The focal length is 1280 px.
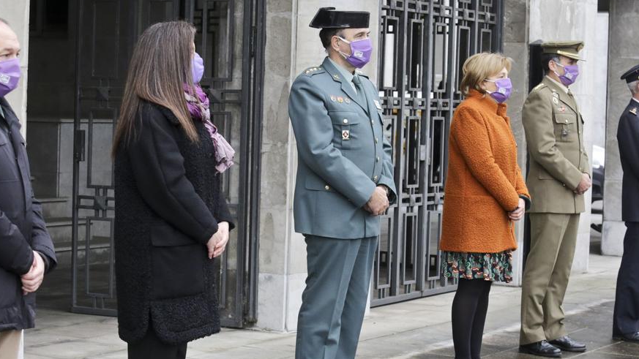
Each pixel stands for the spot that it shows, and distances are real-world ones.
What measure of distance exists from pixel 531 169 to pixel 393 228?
7.54ft

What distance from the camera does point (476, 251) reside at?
7159 millimetres

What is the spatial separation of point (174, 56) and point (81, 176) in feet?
23.7

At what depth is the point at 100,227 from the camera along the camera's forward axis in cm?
953

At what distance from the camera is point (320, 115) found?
604cm

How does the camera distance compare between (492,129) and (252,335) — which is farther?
(252,335)

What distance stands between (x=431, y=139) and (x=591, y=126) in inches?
113

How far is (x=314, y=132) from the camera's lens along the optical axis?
601 cm

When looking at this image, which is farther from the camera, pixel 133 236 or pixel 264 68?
pixel 264 68

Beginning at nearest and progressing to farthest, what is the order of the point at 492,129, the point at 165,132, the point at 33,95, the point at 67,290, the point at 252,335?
the point at 165,132 < the point at 492,129 < the point at 252,335 < the point at 67,290 < the point at 33,95

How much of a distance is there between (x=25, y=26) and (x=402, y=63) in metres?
4.24

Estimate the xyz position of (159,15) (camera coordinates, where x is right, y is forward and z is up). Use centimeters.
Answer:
(-112, 907, 115)

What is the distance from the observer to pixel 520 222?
38.6 ft

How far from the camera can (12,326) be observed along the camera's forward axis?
4441 millimetres

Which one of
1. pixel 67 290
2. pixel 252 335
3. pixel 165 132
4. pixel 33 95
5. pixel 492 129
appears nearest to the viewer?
pixel 165 132

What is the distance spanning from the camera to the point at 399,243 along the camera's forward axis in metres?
10.3

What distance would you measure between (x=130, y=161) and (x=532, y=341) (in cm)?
384

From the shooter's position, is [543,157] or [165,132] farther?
[543,157]

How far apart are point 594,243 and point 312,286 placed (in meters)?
10.9

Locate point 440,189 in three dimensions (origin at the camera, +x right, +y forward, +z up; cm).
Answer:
(105, 1111, -9)

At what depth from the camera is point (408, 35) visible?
34.4 ft

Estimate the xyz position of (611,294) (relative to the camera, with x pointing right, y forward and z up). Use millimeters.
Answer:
(2630, 11521, -1035)

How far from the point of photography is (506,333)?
9.16 m
